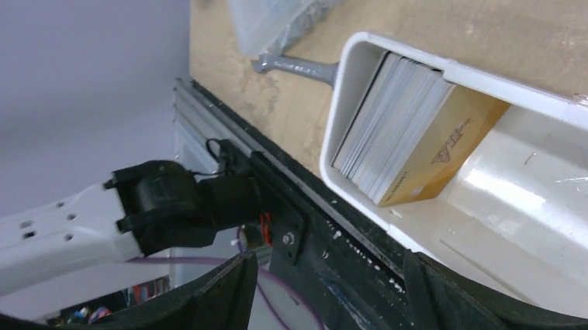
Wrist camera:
Question: is the credit cards over 5.6 in wide
Answer: no

Question: Depth-wise, the white tray or the credit cards: which comes first?
Answer: the white tray

